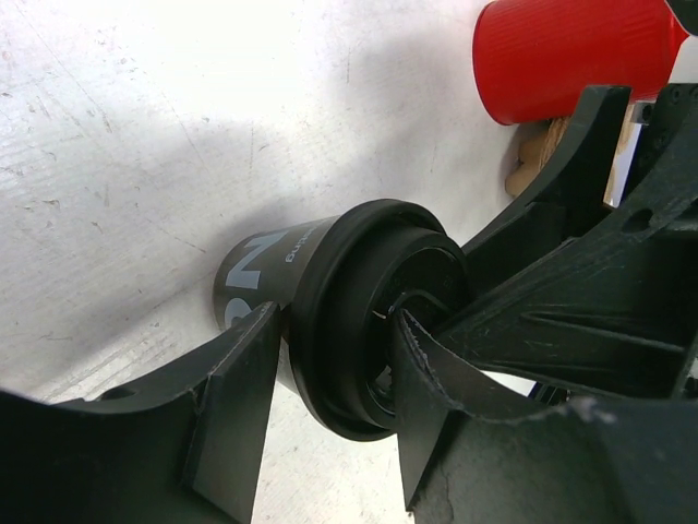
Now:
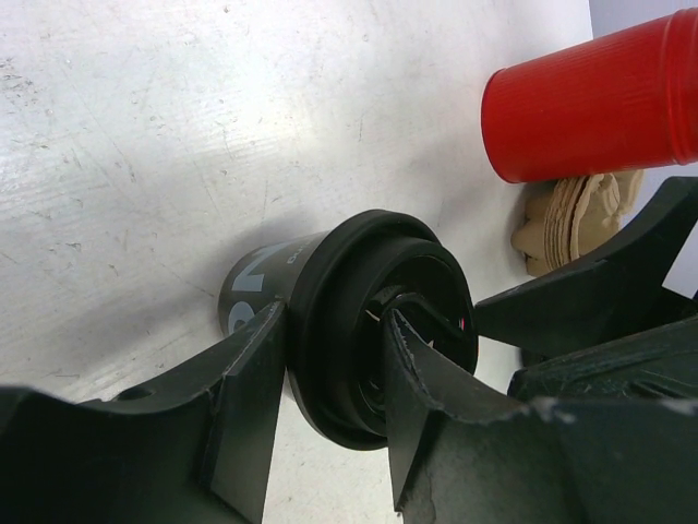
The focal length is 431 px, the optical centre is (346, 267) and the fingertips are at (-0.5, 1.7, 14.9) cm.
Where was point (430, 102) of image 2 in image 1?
[419, 39]
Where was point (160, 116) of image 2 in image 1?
[132, 58]
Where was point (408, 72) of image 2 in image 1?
[395, 6]
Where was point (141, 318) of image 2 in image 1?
[131, 277]
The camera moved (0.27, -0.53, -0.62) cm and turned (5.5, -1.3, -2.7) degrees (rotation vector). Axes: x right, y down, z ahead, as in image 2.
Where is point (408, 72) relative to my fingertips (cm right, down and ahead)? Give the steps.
Same point in image 1: (395, 6)
Lens distortion: small, but there's too little parallax to triangulate reliably
Depth by eye ≈ 30.3 cm
Right of the camera = (x - centre x) × depth / focal length = (408 - 346) × 30.3 / 431 = 4.4 cm
Down from the camera = (y - centre y) × depth / focal length = (72 - 267) × 30.3 / 431 = -13.7 cm
Offset = (right, down, depth) - fingertips = (4.4, -13.7, 30.3) - (-0.5, 1.7, 14.9) = (4.9, -15.4, 15.4) cm
Between the fingers? no
